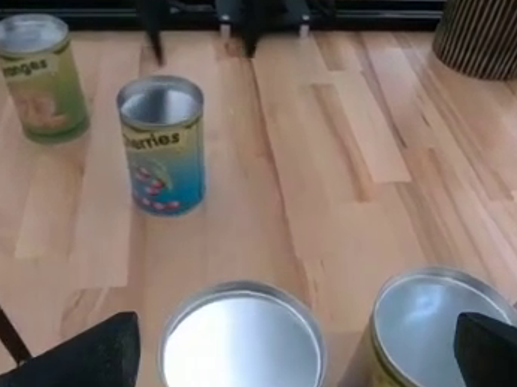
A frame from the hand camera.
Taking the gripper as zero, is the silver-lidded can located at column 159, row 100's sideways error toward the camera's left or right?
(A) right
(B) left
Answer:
(B) left
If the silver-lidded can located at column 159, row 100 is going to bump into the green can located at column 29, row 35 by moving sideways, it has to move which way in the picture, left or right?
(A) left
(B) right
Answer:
(A) left
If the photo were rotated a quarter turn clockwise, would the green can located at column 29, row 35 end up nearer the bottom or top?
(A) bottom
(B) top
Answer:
(B) top
